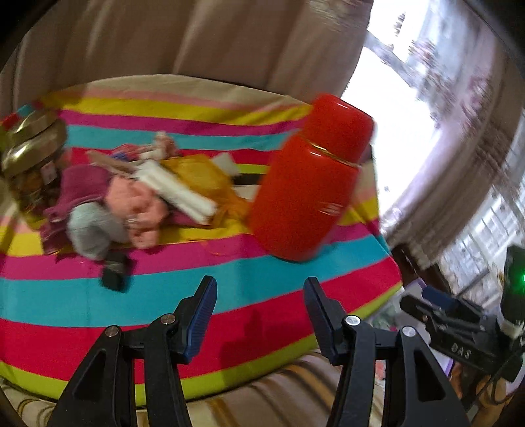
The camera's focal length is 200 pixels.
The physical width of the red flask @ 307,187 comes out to 10.8 centimetres.
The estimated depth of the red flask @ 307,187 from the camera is 22.1 centimetres.
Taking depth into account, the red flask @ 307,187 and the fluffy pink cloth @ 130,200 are 21.2 centimetres apart.
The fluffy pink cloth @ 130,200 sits 21.1 centimetres from the camera.
